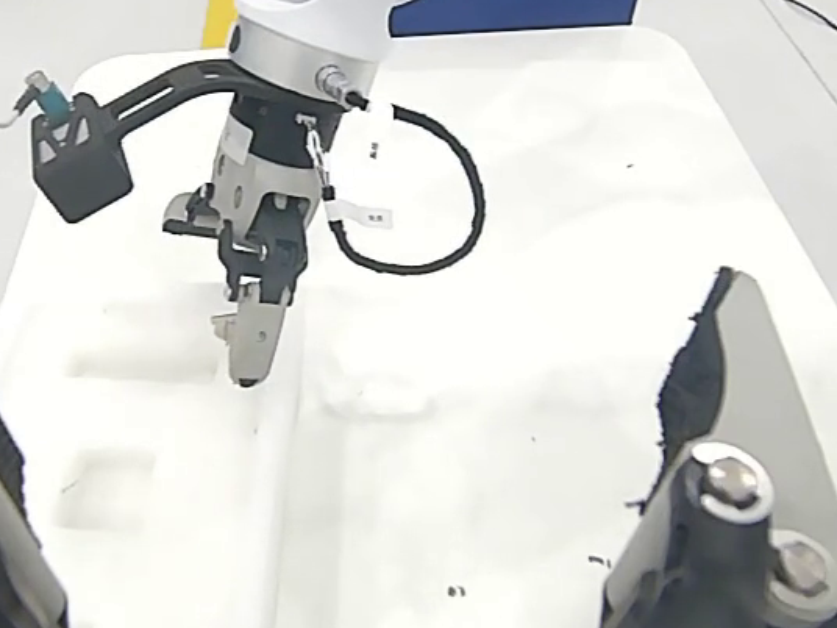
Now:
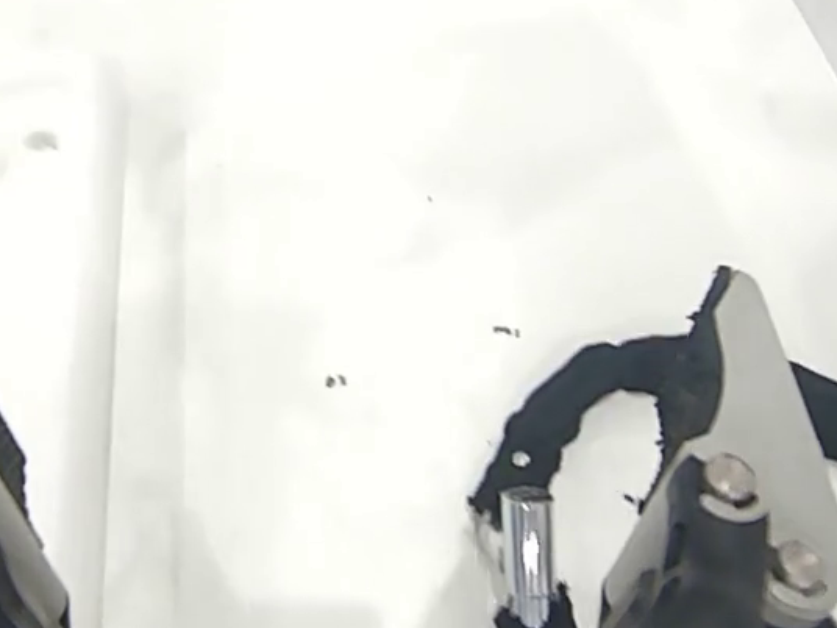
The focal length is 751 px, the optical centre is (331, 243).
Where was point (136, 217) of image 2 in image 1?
[287, 429]
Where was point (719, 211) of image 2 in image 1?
hidden
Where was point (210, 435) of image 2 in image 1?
[347, 627]
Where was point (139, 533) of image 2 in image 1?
out of view
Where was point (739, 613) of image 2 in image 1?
on the gripper
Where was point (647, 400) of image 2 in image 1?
out of view
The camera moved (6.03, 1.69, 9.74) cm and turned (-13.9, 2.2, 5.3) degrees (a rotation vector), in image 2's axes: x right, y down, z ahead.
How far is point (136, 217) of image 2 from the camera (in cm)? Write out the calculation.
Same point in image 1: (287, 429)
Lens distortion: small
Without the rotation = (287, 429) rotated by (13.9, -2.2, -5.3) degrees = (268, 248)
Disparity in x = 268 − 136 = 132 px
Pixels from centre = 268 − 331 = -63 px
Depth = (focal length × move right − pixels from centre × move ahead) / disparity = (751 × 6.03 − (-63) × 9.74) / 132 = (4528.53 − (-613.62)) / 132 = 5142.15 / 132 = 39.0 cm
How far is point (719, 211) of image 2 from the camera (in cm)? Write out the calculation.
Same point in image 1: hidden, so can't triangulate
Estimated depth ≈ 36.3 cm
